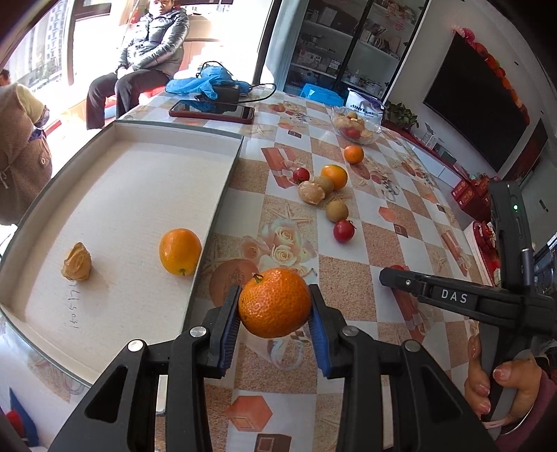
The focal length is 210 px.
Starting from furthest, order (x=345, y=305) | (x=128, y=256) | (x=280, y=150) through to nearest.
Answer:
(x=280, y=150) > (x=345, y=305) > (x=128, y=256)

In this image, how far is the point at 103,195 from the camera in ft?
0.59

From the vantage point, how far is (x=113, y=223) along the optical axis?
0.17 meters

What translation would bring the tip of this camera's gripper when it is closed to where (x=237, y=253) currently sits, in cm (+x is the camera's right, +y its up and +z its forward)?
(-3.1, 2.0, 5.8)

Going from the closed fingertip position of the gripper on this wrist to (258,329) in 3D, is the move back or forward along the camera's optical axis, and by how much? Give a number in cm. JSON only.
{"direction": "back", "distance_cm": 3.8}

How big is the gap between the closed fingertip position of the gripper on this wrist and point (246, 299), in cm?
3.7

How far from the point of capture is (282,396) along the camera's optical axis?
0.407ft

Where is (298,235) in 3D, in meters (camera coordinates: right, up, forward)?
(0.025, 0.002, 0.218)

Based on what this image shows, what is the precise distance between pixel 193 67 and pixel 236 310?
129.2 centimetres

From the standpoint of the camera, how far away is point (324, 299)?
182 millimetres

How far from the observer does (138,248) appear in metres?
0.16

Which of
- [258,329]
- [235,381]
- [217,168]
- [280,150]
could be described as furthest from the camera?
[280,150]

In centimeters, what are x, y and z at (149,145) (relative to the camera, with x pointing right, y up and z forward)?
(-17.7, 13.1, 24.7)

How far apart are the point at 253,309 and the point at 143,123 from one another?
0.30 m

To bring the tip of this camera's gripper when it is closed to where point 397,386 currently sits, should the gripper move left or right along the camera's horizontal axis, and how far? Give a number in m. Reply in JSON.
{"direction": "right", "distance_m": 0.045}

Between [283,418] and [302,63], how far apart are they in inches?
80.38

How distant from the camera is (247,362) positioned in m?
0.14

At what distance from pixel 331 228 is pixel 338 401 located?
17.8 cm

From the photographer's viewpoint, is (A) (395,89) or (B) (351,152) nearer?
(B) (351,152)

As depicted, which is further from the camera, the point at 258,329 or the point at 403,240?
the point at 403,240

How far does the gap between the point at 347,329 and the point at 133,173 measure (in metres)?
0.26

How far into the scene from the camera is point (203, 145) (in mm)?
258

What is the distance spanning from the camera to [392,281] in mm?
180

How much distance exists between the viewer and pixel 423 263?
0.25 meters

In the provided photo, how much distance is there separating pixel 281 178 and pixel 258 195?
0.160 feet

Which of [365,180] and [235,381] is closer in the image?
[235,381]

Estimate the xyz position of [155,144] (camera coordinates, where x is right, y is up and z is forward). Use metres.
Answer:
(-0.167, 0.132, 0.251)
